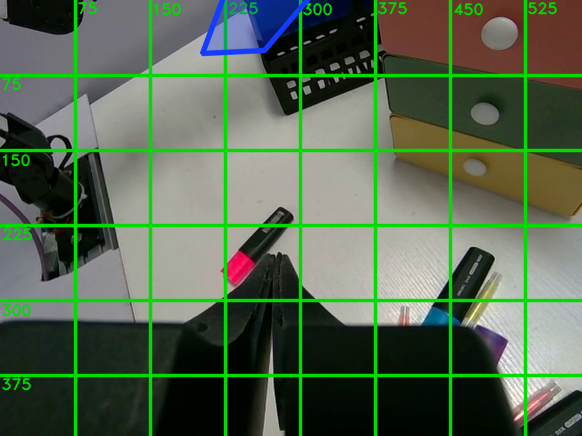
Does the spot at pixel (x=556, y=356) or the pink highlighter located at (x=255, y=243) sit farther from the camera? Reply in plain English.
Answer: Comparing how far the spot at pixel (x=556, y=356) and the pink highlighter located at (x=255, y=243) are from the camera, the farther is the pink highlighter located at (x=255, y=243).
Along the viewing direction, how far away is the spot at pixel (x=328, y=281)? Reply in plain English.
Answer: From the lens, the spot at pixel (x=328, y=281) is about 14.9 in away.
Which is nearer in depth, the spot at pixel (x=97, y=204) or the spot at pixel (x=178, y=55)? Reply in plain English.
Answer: Depth-wise, of the spot at pixel (x=97, y=204) and the spot at pixel (x=178, y=55), the nearer is the spot at pixel (x=97, y=204).
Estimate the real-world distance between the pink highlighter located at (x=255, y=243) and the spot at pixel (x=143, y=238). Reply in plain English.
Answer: The actual distance between the pink highlighter located at (x=255, y=243) and the spot at pixel (x=143, y=238) is close to 7.2 in.
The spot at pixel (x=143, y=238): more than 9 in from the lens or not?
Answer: Yep
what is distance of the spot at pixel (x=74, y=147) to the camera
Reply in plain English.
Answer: The spot at pixel (x=74, y=147) sits 25.5 in from the camera.
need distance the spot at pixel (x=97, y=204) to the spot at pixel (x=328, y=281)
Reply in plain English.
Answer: The Euclidean distance from the spot at pixel (x=97, y=204) to the spot at pixel (x=328, y=281) measures 15.5 in.
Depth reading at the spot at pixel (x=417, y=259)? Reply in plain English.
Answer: In camera coordinates, the spot at pixel (x=417, y=259) has a depth of 14.2 in.
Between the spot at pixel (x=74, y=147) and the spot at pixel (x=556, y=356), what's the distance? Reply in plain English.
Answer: The distance separating the spot at pixel (x=74, y=147) and the spot at pixel (x=556, y=356) is roughly 29.7 in.
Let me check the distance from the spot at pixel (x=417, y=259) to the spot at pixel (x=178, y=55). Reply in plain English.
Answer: The actual distance between the spot at pixel (x=417, y=259) and the spot at pixel (x=178, y=55) is close to 24.2 in.
